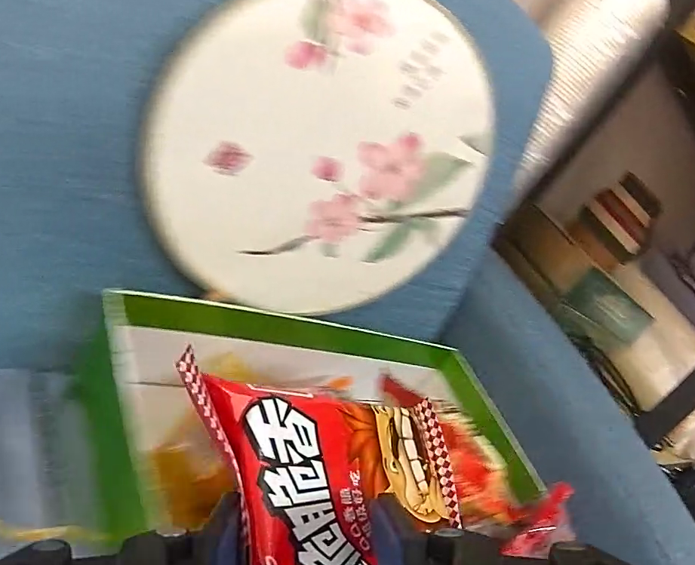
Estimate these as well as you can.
please estimate depth for the green box at (112, 341)
(in centimeters) Answer in JSON. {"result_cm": 24.1}
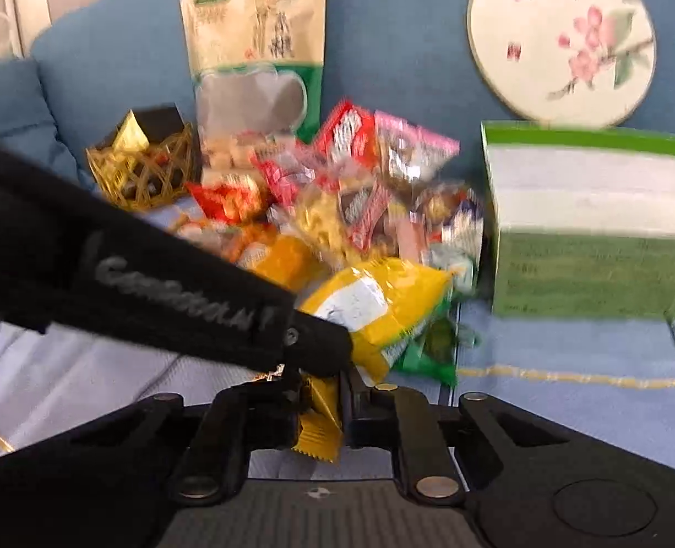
please estimate depth for point (565, 223)
(in centimeters) Answer in JSON. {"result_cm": 32.6}
